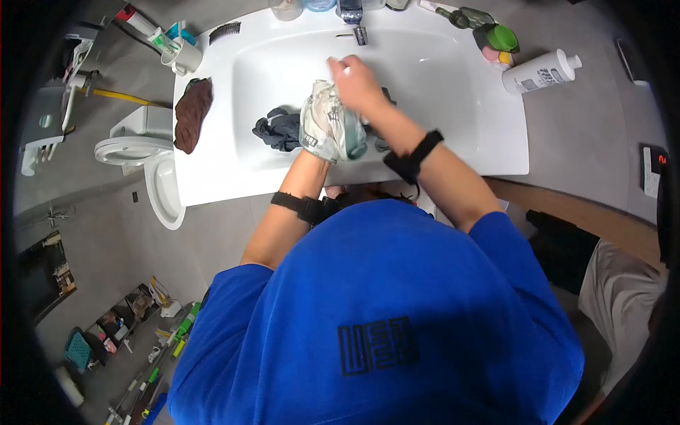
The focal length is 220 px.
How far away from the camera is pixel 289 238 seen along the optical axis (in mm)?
308

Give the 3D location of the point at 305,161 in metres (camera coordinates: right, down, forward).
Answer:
(-0.062, -0.084, 0.329)

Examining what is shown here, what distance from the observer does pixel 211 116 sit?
432 mm

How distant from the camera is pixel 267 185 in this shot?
0.498 m

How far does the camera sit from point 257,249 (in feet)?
0.981

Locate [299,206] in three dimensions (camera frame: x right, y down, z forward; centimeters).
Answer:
(-6.9, -1.4, 32.8)

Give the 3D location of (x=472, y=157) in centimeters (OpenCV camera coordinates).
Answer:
(32.4, -14.9, 47.2)

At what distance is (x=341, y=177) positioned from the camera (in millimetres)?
465

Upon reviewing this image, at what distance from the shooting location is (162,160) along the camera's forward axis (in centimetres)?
95.5

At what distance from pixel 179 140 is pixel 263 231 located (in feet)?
1.190

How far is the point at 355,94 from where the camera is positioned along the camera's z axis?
28.2cm

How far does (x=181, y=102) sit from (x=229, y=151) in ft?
0.653

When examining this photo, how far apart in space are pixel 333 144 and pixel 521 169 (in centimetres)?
55.9

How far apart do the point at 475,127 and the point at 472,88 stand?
113 millimetres

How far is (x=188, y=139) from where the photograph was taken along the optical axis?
0.407m

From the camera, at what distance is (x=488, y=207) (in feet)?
0.828
